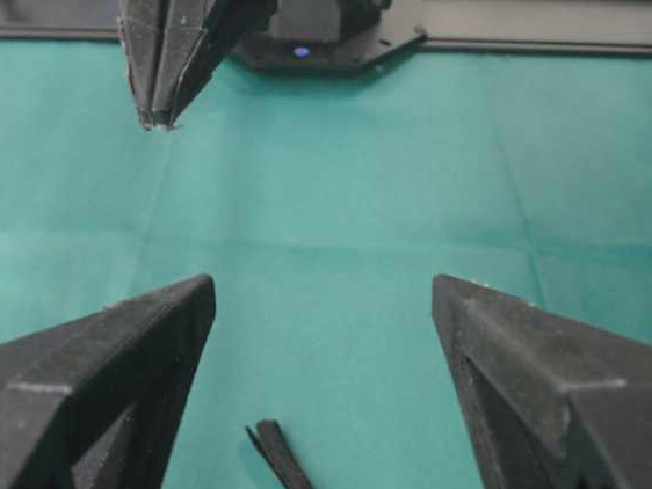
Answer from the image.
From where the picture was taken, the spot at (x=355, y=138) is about 0.558 metres away.
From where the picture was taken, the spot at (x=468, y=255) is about 0.466 metres away.
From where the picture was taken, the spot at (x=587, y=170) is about 0.536 metres away.
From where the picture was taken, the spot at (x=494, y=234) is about 0.482 metres away.
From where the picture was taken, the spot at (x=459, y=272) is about 0.454 metres away.
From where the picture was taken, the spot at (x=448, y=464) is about 0.357 metres away.
